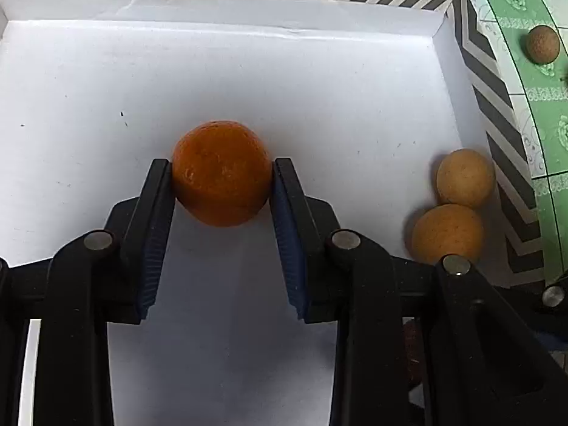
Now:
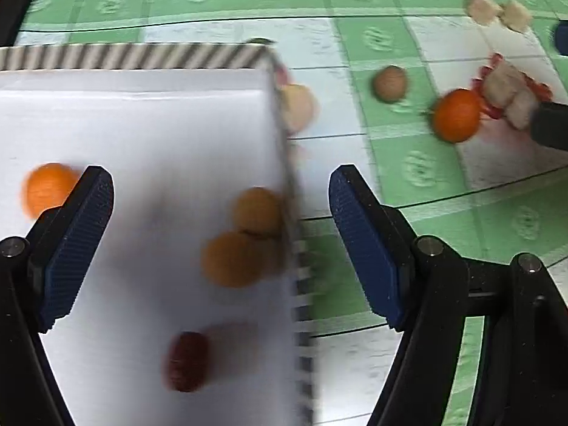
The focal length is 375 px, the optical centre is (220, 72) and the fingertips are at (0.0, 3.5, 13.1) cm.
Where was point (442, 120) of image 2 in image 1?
out of view
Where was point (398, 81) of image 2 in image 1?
[554, 41]
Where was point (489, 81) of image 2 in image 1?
out of view
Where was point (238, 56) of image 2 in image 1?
out of view
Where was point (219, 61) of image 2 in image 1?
out of view
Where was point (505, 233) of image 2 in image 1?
out of view
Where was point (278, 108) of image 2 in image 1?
[480, 57]
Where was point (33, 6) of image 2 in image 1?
out of view
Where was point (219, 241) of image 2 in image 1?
[433, 217]
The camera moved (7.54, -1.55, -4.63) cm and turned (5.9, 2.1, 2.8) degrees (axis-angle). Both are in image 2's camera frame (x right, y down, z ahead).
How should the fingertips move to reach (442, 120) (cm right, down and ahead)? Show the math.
Match in image 1: out of view, so can't triangulate
Estimated depth: about 18.3 cm
Right of the camera: about 12.4 cm
Down from the camera: about 2.7 cm
Offset = (right, down, depth) - fingertips = (12.4, 2.7, 18.3) - (0.0, 3.5, 13.1) = (12.4, -0.8, 5.2) cm
Would the fingertips close on that exact spot? no
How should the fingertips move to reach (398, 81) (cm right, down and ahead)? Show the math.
Match in image 1: (554, 41)
Lens distortion: too large to triangulate
Estimated depth: about 20.0 cm
Right of the camera: about 10.3 cm
Down from the camera: about 0.5 cm
Offset = (right, down, depth) - fingertips = (10.3, 0.5, 20.0) - (0.0, 3.5, 13.1) = (10.3, -3.0, 6.9) cm
Would the fingertips close on that exact spot? no
